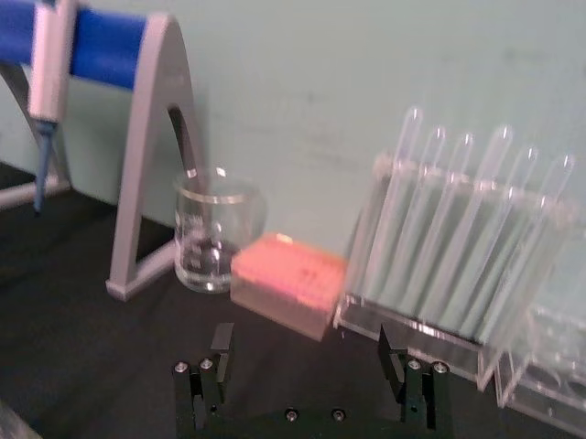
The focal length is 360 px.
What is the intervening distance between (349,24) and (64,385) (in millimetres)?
398

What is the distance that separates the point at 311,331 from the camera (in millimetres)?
365

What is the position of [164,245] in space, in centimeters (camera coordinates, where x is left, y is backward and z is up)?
(16.9, -48.0, -3.5)

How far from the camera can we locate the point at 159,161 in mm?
500

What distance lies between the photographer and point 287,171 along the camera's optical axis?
1.398 ft

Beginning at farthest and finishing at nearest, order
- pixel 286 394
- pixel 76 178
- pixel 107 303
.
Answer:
pixel 76 178 > pixel 107 303 > pixel 286 394

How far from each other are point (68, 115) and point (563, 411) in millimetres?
703

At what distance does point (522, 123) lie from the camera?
1.020ft

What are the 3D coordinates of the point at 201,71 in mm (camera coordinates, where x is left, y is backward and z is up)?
(106, -427, 176)

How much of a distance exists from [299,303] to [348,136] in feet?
0.590

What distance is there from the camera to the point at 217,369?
138mm

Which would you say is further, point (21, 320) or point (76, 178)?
point (76, 178)

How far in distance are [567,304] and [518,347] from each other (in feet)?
0.241

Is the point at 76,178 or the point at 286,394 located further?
the point at 76,178

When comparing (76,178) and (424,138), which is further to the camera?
(76,178)

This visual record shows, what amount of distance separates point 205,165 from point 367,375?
314 mm

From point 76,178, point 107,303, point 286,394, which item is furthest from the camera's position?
point 76,178

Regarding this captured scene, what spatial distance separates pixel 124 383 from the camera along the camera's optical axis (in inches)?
11.33

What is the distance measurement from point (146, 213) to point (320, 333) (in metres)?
0.333

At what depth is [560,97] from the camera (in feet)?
0.963

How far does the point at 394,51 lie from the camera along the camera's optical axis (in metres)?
0.334

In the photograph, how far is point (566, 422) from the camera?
12.08 inches

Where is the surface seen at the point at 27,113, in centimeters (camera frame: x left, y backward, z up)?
(37.5, -50.8, 15.1)
